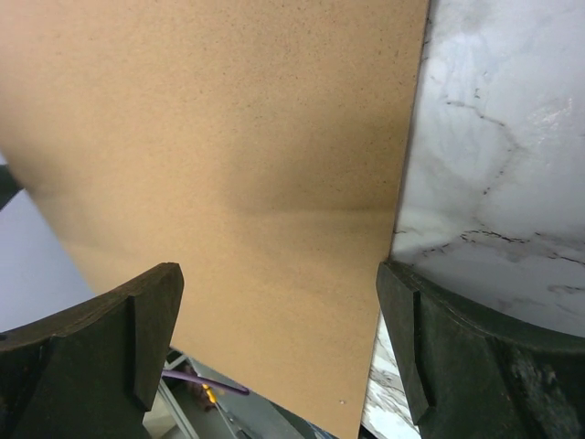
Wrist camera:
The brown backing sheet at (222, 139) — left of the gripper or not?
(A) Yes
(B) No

(A) Yes

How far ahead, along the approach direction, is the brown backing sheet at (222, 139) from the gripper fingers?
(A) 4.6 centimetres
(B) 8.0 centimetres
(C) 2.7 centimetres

(A) 4.6 centimetres

